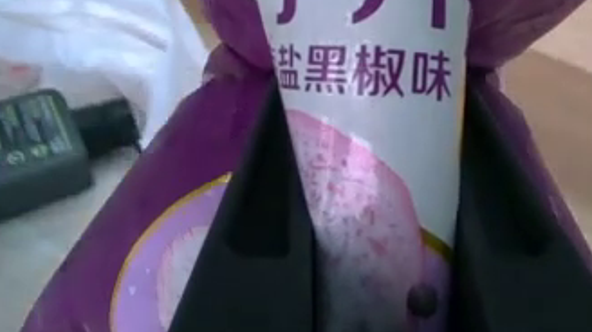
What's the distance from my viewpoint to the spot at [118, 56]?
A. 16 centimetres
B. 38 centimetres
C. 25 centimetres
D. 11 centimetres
B
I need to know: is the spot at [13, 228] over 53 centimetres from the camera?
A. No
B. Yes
A
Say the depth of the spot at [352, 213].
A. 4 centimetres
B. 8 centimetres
B
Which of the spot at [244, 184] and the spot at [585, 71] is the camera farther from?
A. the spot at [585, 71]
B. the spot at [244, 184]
A
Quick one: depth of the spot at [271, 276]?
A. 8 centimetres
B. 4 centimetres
A
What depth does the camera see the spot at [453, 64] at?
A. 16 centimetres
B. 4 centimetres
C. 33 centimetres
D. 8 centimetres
D
